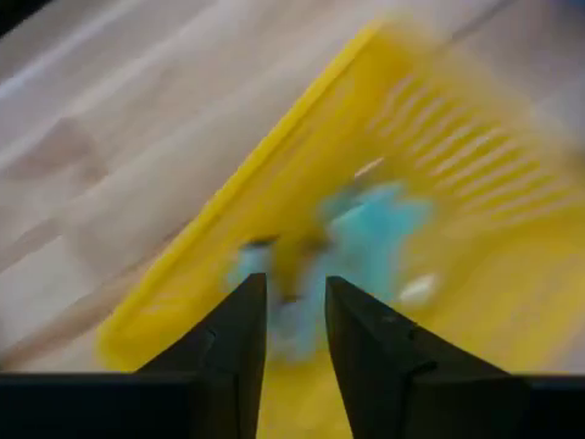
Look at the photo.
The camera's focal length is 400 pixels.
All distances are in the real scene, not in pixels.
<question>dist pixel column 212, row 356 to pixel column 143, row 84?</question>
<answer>22.0 cm</answer>
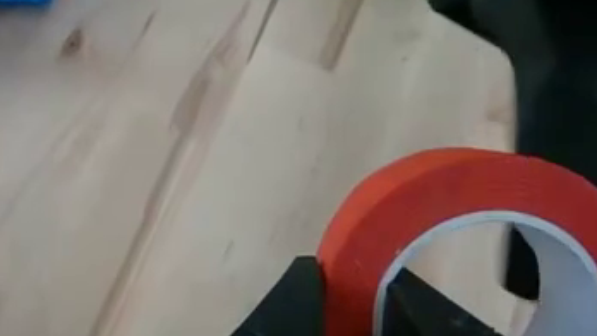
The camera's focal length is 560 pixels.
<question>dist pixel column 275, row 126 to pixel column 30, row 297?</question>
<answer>15.9 cm</answer>
